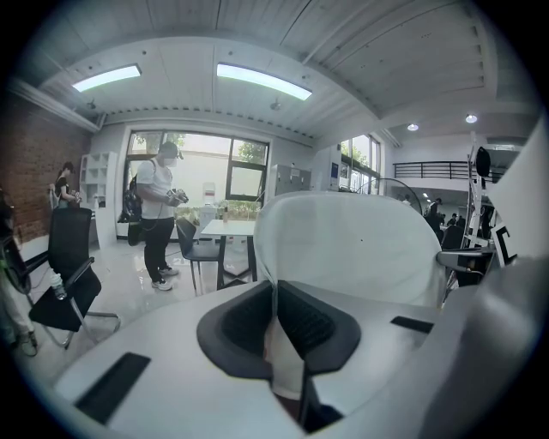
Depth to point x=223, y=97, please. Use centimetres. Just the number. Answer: 213.6
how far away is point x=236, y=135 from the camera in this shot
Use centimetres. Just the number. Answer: 341.4
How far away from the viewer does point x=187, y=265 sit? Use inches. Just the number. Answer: 81.4
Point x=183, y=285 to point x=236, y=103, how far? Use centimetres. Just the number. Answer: 367.3
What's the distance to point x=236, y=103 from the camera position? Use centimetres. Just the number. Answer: 237.3
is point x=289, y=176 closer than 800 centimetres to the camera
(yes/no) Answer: yes
